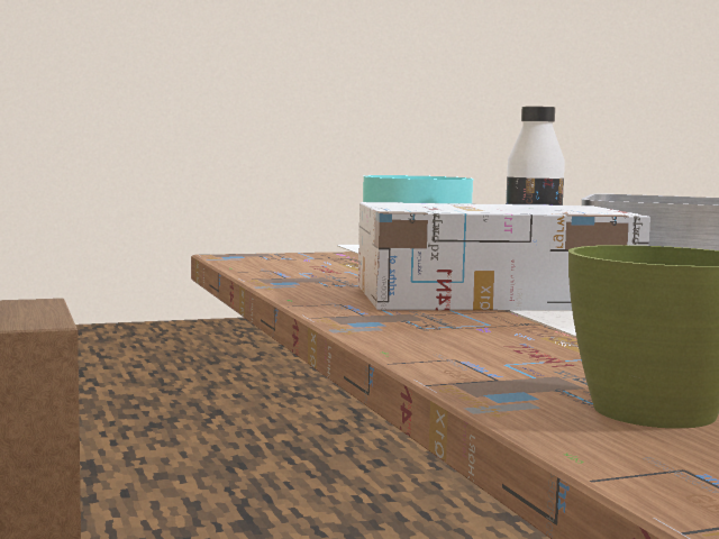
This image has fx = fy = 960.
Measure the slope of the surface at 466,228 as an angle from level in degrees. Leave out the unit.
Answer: 90
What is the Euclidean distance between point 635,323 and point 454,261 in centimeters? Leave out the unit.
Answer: 29.5
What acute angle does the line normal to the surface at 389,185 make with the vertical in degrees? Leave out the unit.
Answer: 89
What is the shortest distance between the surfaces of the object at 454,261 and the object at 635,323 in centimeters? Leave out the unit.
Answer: 22.1
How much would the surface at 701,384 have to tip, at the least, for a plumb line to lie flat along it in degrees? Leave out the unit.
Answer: 16
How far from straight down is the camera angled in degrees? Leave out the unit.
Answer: 83
